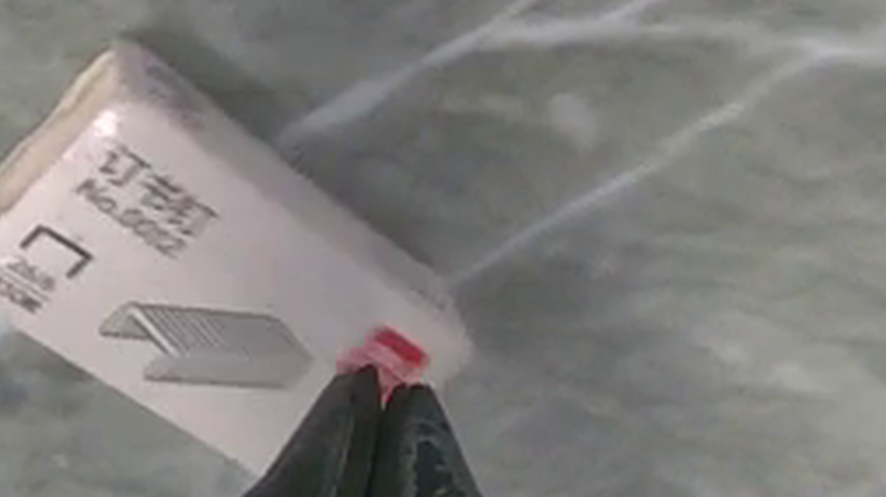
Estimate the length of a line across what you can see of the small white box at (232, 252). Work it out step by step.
Physical size ≈ 3.2 cm
Opposite edges: (125, 391), (294, 173)
Size in the image = sqrt((294 - 125)^2 + (391 - 173)^2) = 276 px
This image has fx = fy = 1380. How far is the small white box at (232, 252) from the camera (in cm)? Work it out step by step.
Depth = focal length * physical size / size in the image = 1380 * 3.2 / 276 = 16.0 cm
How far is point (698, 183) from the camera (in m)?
0.18
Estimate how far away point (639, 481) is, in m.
0.21
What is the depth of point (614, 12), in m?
0.16
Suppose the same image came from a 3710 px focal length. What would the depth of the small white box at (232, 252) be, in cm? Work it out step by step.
Depth = focal length * physical size / size in the image = 3710 * 3.2 / 276 = 43.0 cm
